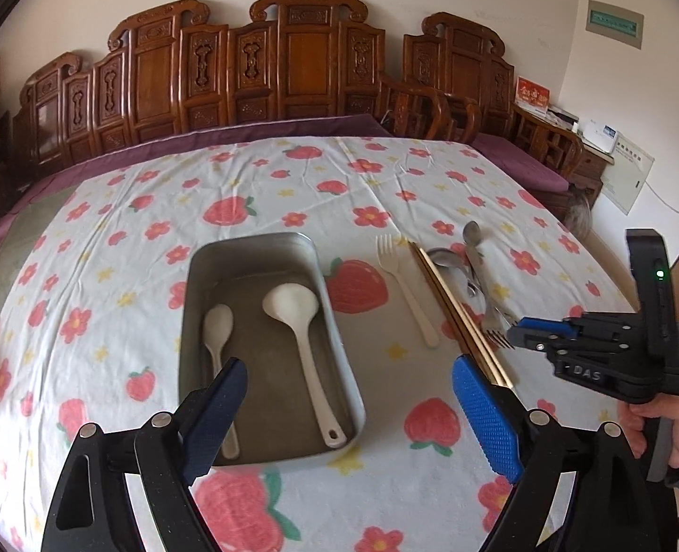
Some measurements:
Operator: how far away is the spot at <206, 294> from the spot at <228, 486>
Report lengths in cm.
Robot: Around 18.7 cm, point to point.
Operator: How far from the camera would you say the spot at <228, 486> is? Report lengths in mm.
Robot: I'd estimate 163 mm.
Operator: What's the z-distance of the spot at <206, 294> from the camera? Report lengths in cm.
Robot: Its depth is about 27.9 cm.
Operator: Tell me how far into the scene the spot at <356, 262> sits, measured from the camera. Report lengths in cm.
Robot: Close to 34.2 cm.
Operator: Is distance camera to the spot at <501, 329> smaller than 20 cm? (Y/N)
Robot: N
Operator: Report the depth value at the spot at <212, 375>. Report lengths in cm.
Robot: The camera is 22.3 cm from the spot at <212, 375>.
